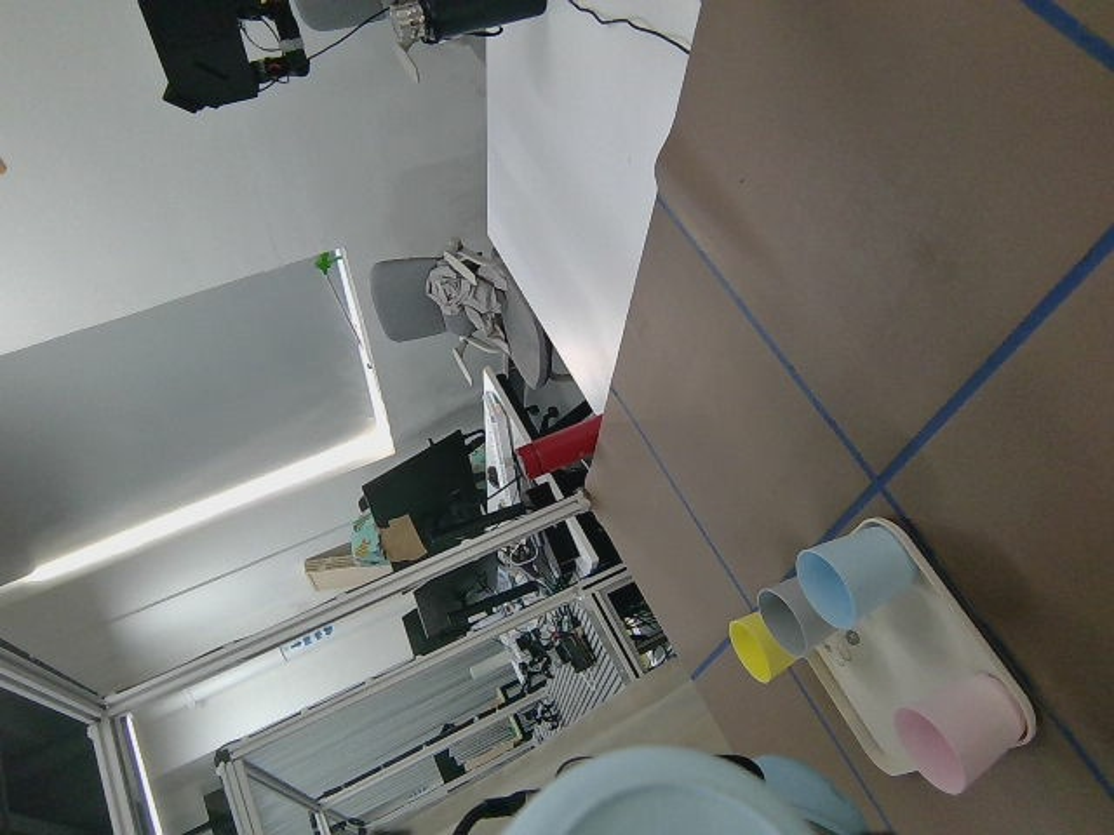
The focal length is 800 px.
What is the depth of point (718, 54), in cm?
71.9
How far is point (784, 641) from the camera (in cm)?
85.0
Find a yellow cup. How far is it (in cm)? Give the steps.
Pixel: (759, 653)
Endpoints: (736, 620), (778, 673)
Span in the image = sqrt((778 - 736)^2 + (673 - 620)^2) = 68 px
Actual span ≈ 7.6 cm
Distance = focal length * actual span / span in the image = 800 * 7.6 / 68 = 89.4 cm
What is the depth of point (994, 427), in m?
0.589
